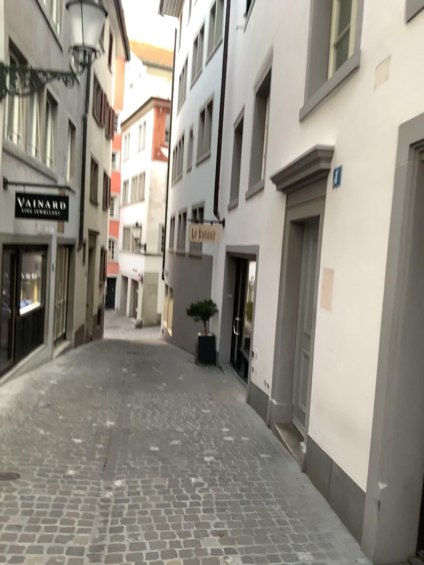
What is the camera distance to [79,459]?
13.3 ft

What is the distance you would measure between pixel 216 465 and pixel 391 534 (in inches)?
67.6

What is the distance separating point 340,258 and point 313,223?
37.9 inches

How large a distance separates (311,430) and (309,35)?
3.91 m

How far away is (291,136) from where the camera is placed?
16.1 feet

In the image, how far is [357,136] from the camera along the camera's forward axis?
325 centimetres

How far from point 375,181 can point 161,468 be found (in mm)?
2832

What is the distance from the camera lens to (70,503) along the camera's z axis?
325cm

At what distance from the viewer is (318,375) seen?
12.9 feet

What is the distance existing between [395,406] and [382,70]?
6.59 ft

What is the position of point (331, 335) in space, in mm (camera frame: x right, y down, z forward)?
(907, 419, 3621)

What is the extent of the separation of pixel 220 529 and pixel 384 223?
2.15 meters

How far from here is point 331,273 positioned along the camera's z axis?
146 inches

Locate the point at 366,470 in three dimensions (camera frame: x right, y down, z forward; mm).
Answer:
(905, 1115, 2783)

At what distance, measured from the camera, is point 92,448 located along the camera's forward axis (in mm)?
4352

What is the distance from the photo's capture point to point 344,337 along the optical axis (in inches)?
132

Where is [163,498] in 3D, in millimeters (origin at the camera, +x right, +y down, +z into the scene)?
(-356, 1570, 3402)

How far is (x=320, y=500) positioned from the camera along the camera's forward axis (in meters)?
3.44
